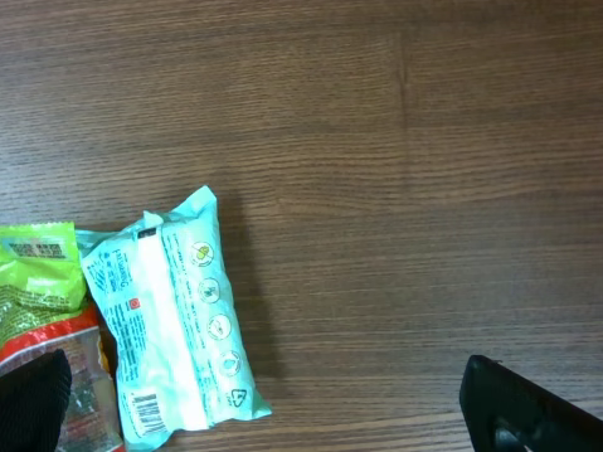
Input: Turned upside down, would this picture show the teal pack on the gripper's left?
Output: No
Input: If grasping right here misses the teal pack, should the retry be further to the left or right in the camera view?
Output: Left
